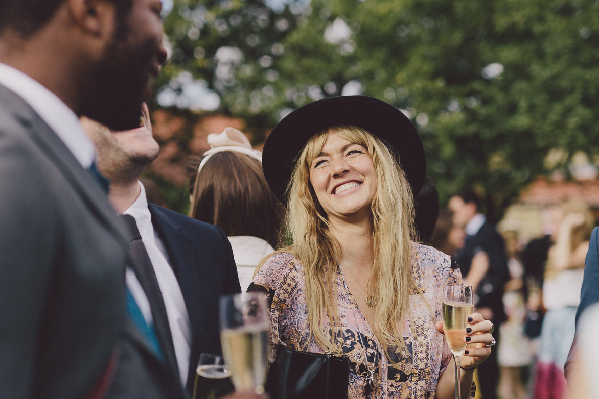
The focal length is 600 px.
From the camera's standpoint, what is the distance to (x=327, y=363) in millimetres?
2283

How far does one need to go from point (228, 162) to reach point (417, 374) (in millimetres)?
1551

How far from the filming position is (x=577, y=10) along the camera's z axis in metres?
14.1

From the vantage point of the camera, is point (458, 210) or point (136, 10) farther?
point (458, 210)

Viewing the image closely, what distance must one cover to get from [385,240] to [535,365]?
19.4 feet

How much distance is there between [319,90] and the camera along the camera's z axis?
56.7ft

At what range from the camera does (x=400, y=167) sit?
10.3ft

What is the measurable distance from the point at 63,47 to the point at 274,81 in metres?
16.2

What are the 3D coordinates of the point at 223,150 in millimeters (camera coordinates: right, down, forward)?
(-430, -276, 3434)

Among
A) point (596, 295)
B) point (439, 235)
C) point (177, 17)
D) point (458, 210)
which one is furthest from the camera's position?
point (177, 17)

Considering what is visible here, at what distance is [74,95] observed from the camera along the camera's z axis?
47.0 inches

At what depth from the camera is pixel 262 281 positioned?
263cm

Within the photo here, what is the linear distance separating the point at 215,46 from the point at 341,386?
1625 cm

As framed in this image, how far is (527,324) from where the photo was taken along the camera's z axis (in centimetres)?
943

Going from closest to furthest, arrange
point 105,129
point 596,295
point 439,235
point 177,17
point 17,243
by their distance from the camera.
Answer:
point 17,243 < point 105,129 < point 596,295 < point 439,235 < point 177,17

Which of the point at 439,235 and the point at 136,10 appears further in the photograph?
the point at 439,235

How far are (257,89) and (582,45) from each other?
8.58 metres

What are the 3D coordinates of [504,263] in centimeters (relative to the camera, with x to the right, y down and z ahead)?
(236, 74, 683)

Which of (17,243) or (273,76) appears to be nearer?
(17,243)

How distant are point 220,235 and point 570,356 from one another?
1.60m

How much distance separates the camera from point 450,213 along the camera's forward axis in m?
6.63

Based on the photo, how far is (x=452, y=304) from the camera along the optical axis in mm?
2423

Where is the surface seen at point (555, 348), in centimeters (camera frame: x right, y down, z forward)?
(299, 174, 687)
